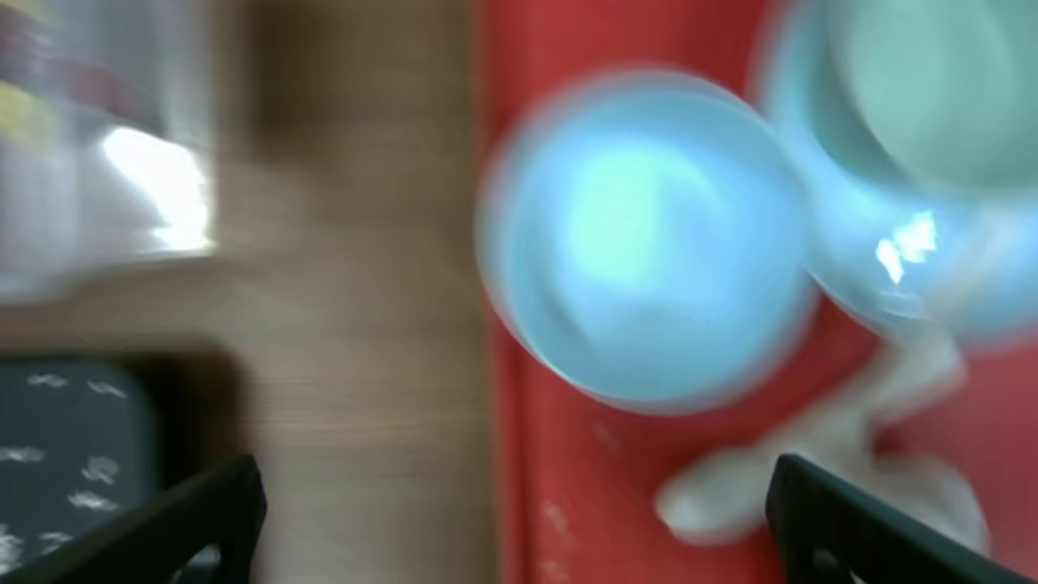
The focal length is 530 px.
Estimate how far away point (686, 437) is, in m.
0.246
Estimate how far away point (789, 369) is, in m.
0.246
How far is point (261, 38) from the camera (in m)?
0.227
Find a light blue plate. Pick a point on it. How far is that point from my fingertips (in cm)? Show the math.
Where the fingertips would meet: at (514, 480), depth: about 9.5 cm
Light blue plate: at (643, 227), depth: about 23.5 cm
Forward = object depth - fingertip depth = 23.5 - 9.5 = 14.0 cm
Right of the fingertips: about 5.6 cm
Down from the fingertips: about -6.3 cm
Straight-line distance = sqrt(forward^2 + right^2 + down^2) = sqrt(14.0^2 + 5.6^2 + (-6.3)^2) = 16.3 cm
